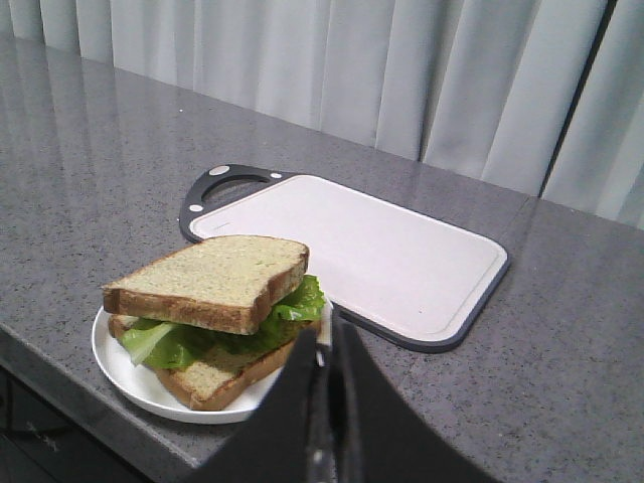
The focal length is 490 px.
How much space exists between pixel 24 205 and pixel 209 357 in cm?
33.6

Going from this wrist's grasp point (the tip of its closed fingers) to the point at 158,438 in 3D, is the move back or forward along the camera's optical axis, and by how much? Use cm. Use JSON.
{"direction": "forward", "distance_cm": 19.6}

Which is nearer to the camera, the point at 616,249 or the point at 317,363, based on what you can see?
the point at 317,363

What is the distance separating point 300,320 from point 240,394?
0.220 feet

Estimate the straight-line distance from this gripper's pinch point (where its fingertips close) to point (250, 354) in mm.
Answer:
247

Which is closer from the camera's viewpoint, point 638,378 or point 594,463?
point 594,463

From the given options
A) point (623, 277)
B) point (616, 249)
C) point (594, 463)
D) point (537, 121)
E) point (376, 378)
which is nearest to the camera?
point (376, 378)

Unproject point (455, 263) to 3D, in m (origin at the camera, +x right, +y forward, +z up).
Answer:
(0.147, 0.534, -0.036)

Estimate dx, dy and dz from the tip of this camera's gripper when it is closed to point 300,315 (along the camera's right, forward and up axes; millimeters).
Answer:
(-16, 234, -28)

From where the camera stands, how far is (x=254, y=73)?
944mm

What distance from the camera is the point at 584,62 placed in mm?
659

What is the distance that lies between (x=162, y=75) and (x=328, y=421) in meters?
1.09

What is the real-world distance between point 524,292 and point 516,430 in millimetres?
193

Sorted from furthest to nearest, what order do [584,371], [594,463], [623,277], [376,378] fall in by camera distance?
[623,277]
[584,371]
[594,463]
[376,378]

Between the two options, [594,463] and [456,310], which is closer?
[594,463]

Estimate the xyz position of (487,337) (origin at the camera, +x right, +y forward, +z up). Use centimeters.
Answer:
(14.8, 43.9, -9.5)

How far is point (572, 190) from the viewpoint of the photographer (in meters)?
0.72

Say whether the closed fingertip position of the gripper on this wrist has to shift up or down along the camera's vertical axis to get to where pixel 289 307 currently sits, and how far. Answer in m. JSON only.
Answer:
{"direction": "down", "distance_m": 0.023}

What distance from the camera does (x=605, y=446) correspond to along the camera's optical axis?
13.70 inches

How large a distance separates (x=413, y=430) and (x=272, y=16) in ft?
2.98

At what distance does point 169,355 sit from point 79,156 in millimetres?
453

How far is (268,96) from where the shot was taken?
94.5cm

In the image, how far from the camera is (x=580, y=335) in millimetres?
459

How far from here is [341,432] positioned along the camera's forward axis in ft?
0.28

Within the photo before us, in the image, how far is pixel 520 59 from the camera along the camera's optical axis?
711 mm

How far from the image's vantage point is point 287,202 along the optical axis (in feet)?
2.02

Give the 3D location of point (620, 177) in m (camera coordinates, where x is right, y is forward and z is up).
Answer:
(0.413, 0.686, 0.072)
